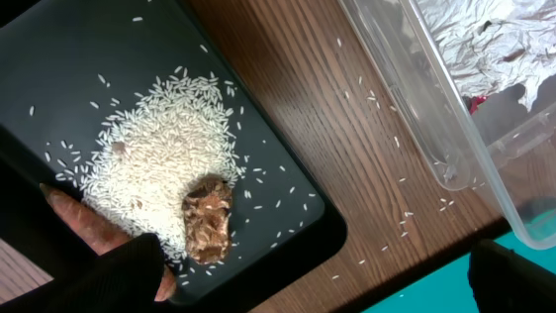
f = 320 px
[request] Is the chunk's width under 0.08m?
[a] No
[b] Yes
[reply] b
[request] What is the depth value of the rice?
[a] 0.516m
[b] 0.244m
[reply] b
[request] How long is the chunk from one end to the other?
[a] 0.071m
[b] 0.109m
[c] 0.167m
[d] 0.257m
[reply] a
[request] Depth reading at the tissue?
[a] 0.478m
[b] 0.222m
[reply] b
